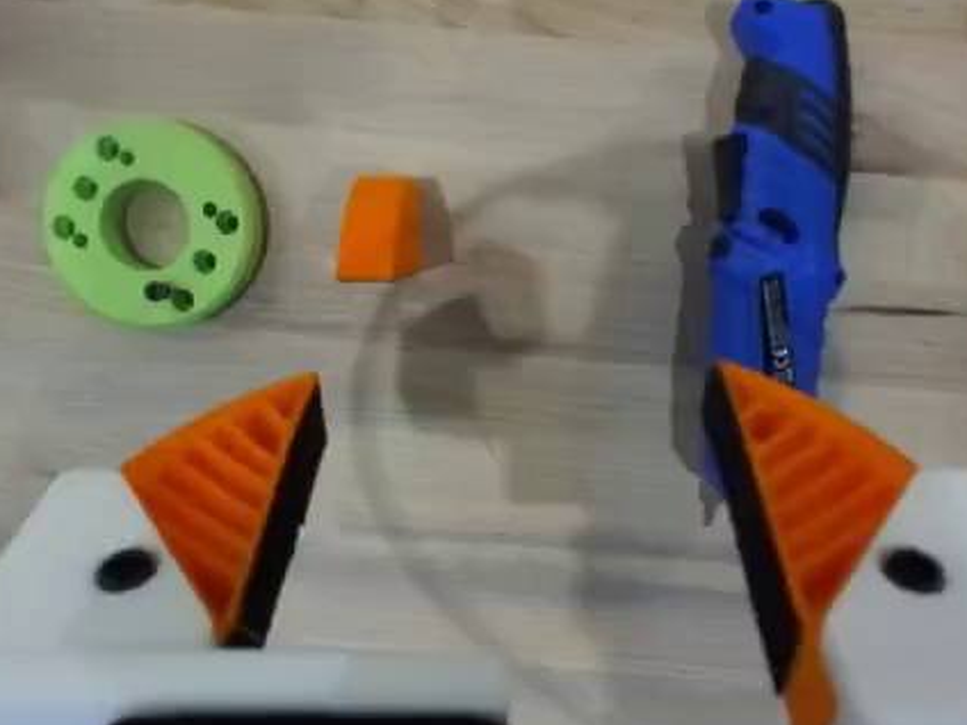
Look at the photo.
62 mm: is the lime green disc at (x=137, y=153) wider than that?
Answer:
yes
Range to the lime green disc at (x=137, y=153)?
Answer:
I'd estimate 13.6 in.
